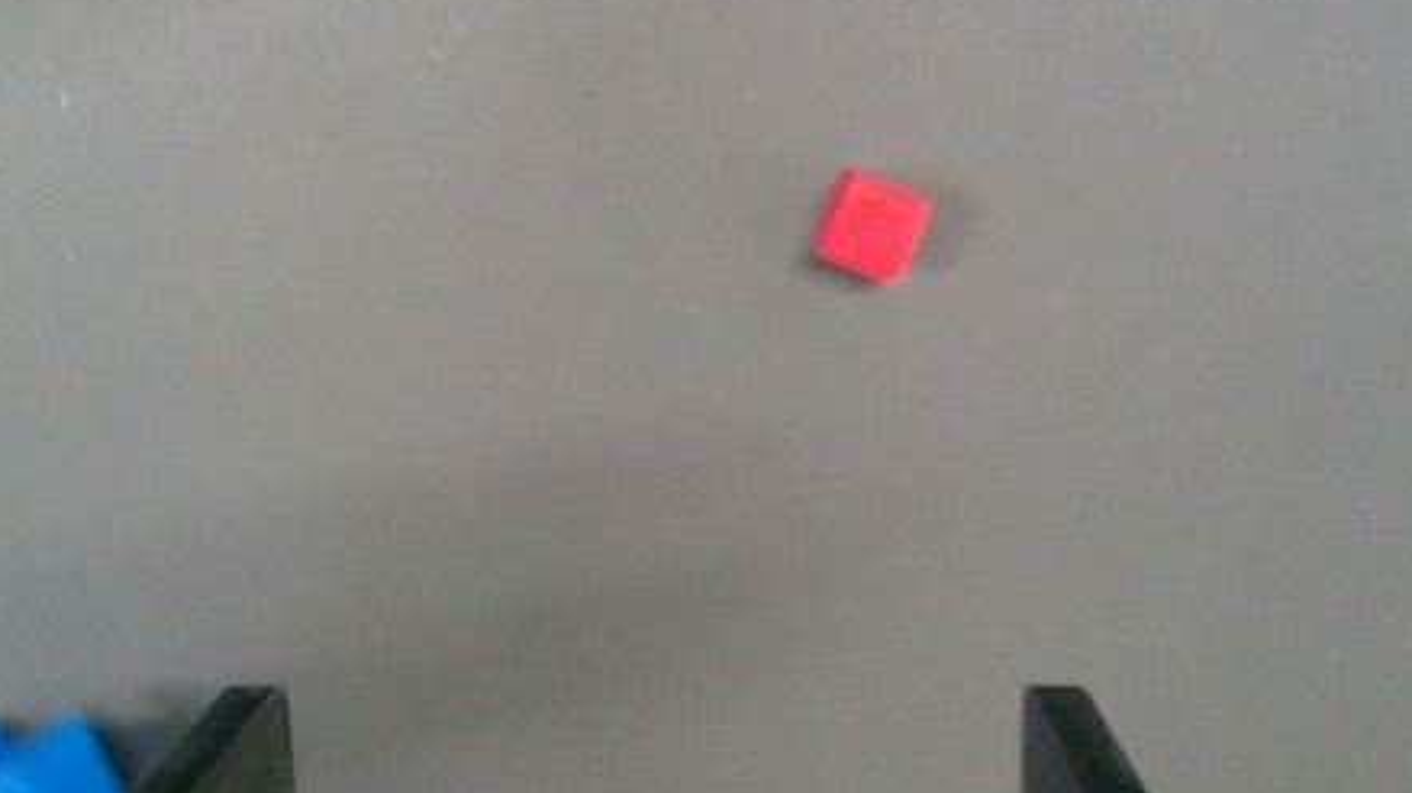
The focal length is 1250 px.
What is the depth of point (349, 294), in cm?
56.9
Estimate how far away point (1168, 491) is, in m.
0.578
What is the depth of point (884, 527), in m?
0.584
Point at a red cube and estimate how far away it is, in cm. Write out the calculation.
Location: (875, 224)
Edges: (854, 273), (891, 180)
Apparent span = sqrt((891 - 854)**2 + (273 - 180)**2) = 100 px
Physical span ~ 4.3 cm
Distance from the camera = focal length * physical span / apparent span = 1250 * 4.3 / 100 = 53.8 cm
